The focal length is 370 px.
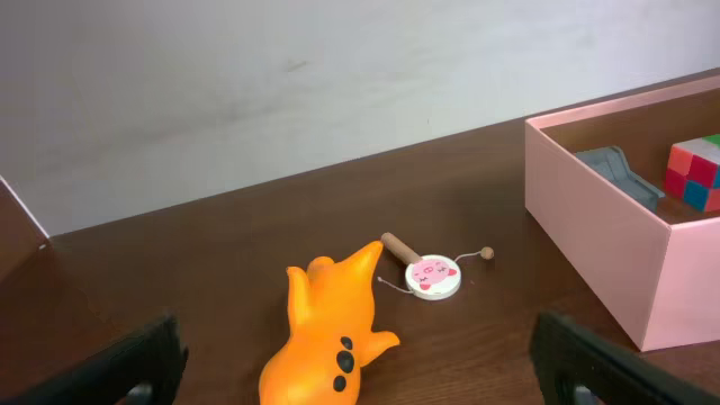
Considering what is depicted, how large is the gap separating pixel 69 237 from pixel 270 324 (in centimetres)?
52.3

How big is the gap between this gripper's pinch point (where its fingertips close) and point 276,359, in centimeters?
16.3

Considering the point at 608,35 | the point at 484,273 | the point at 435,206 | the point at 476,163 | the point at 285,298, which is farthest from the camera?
the point at 608,35

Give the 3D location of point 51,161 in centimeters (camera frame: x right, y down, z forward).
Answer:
(-51.4, -7.0, 59.8)

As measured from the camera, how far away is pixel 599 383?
2.73 inches

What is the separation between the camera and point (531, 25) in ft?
1.803

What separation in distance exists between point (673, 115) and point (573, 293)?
209 millimetres

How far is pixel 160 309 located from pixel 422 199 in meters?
0.331

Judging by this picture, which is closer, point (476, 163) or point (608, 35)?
point (476, 163)

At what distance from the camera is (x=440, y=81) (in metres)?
0.581

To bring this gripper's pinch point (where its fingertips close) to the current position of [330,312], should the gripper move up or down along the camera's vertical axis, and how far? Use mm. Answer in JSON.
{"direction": "down", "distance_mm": 42}

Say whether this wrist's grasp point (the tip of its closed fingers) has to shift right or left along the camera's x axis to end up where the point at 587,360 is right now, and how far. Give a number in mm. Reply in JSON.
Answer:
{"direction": "right", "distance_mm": 46}

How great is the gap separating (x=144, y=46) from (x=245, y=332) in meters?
0.447

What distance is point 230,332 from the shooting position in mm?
346

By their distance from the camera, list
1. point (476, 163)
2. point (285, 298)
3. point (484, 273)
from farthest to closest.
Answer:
point (476, 163) → point (285, 298) → point (484, 273)

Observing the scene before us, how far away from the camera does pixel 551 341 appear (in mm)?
86

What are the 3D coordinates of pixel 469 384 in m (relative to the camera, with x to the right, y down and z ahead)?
(0.074, 0.124, 0.250)

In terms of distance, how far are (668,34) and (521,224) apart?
46.8 cm

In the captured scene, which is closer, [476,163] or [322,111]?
[476,163]

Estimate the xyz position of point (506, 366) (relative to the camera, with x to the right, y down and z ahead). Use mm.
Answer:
(102, 114, 254)

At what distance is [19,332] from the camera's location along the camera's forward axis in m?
0.427

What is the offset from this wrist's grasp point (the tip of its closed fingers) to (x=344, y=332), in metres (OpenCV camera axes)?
(-0.010, 0.054, 0.152)

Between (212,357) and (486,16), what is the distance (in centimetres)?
56.7

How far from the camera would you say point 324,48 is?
0.545m

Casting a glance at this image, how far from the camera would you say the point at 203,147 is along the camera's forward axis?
1.986 feet

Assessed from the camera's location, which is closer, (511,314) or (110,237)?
(511,314)

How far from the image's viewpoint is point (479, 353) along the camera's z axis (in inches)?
10.53
